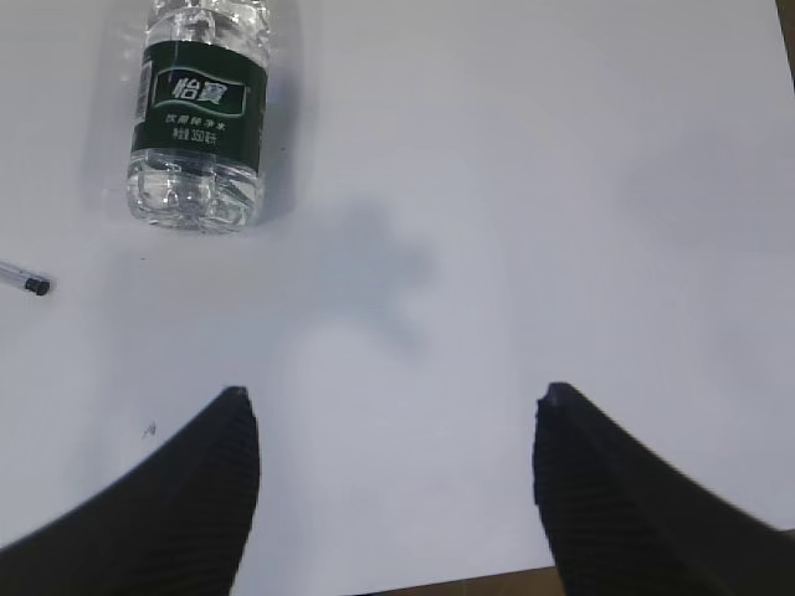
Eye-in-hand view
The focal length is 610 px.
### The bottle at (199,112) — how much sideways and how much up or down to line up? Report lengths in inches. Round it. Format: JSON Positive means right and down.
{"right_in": -3, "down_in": -1}

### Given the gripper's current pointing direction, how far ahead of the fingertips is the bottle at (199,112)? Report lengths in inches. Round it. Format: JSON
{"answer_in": 8}

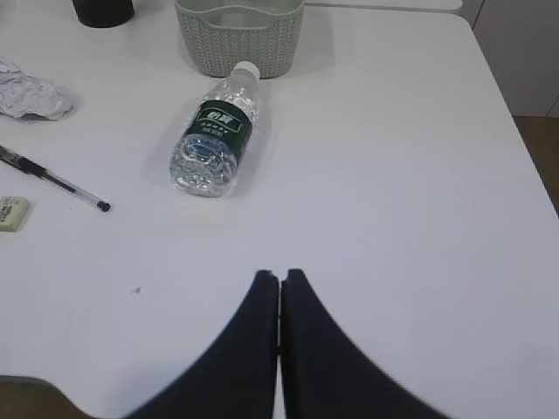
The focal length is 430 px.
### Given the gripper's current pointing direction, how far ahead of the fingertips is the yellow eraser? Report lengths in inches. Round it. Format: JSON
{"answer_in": 10}

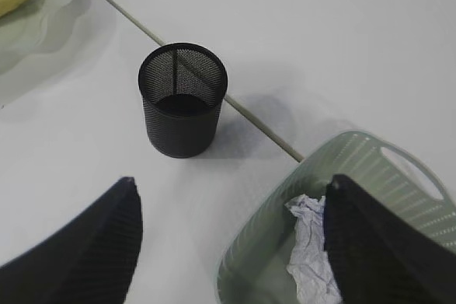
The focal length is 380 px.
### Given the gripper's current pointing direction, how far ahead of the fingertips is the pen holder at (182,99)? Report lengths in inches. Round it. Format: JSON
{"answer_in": 12}

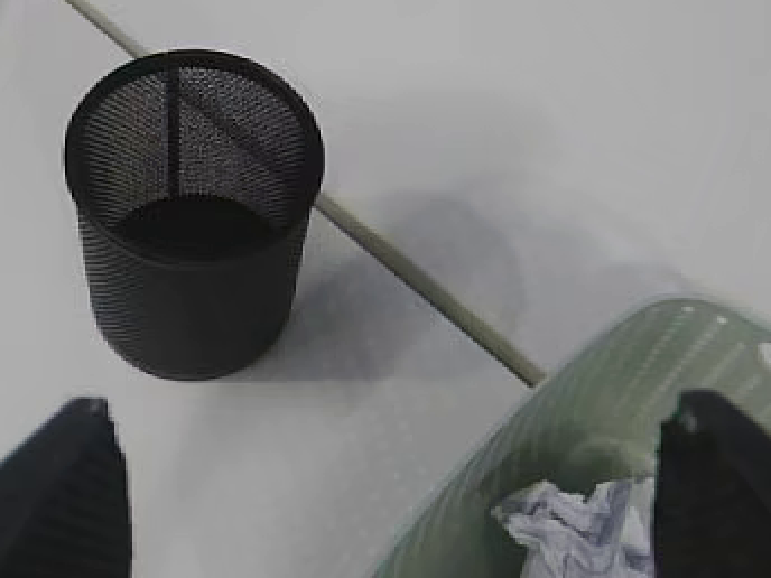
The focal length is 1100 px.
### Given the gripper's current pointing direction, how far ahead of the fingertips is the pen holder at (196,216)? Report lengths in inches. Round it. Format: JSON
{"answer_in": 12}

